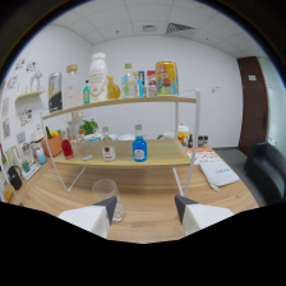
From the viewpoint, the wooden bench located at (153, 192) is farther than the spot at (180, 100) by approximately 0.171 meters.
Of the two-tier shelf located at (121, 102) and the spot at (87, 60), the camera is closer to the two-tier shelf located at (121, 102).
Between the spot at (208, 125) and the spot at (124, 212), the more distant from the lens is the spot at (208, 125).
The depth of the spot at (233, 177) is 0.370 meters.
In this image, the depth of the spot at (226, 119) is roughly 1.967 meters.
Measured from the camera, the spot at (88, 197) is 0.366 meters away.
